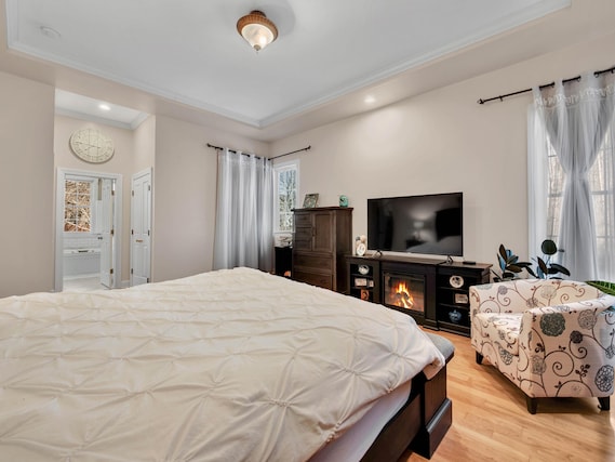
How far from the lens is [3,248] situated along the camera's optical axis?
3166 millimetres

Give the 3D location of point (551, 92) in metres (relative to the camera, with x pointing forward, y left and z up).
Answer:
(2.57, -2.33, 1.32)

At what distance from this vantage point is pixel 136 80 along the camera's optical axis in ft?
11.5

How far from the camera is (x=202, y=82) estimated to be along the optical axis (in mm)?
3565

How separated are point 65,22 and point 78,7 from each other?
28cm

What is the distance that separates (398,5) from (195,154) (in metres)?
3.52

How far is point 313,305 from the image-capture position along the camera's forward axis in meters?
1.54

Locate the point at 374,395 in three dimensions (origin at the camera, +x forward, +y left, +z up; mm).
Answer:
(1005, -245, -596)

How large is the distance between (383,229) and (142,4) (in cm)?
326

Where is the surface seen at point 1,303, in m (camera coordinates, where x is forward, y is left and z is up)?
(1.60, 1.66, -0.39)

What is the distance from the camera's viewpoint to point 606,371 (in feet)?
5.16

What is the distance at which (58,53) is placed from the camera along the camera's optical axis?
2.98m

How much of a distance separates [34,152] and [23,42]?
3.60 feet

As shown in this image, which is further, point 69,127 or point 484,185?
point 69,127

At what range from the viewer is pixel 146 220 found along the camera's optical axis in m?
4.54

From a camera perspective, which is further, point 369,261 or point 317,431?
point 369,261

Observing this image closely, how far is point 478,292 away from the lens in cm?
228

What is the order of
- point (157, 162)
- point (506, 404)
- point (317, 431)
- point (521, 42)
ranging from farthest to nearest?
point (157, 162), point (521, 42), point (506, 404), point (317, 431)

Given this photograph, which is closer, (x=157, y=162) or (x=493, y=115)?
(x=493, y=115)

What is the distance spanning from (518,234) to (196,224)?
172 inches

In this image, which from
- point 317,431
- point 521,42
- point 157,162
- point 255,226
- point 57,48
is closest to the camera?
point 317,431

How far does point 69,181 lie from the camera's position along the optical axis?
631 cm

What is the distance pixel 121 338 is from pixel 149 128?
420cm
